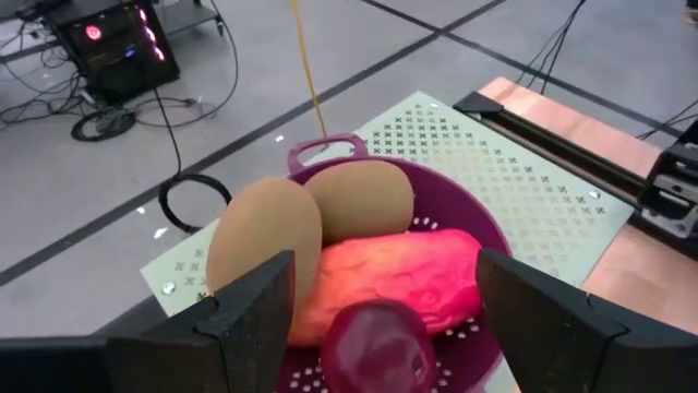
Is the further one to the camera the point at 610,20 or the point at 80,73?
the point at 610,20

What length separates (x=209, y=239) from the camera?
10.57 inches

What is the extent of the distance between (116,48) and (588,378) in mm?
2424

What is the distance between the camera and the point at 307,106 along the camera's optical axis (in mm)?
1983

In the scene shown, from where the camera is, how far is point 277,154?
5.734 feet

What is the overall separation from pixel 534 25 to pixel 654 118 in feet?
3.486

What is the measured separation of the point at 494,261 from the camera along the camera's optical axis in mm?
95

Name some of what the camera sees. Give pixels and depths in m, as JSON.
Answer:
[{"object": "elongated orange-red fruit", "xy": [409, 272], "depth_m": 0.172}, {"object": "dark red round fruit", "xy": [375, 344], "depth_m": 0.130}]

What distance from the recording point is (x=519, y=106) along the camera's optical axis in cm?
61.6

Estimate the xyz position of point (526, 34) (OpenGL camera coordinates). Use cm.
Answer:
(122.3, 116.0, -245.3)

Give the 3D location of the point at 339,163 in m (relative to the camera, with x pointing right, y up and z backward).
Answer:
(-0.007, 0.022, -0.216)

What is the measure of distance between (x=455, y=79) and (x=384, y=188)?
84.73 inches

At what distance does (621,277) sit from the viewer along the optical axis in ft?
1.341

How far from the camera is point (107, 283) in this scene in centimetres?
133.2

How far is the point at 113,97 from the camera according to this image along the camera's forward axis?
203.7 cm

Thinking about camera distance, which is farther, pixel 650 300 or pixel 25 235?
pixel 25 235

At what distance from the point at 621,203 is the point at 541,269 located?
0.104m

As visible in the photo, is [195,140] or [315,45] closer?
[195,140]
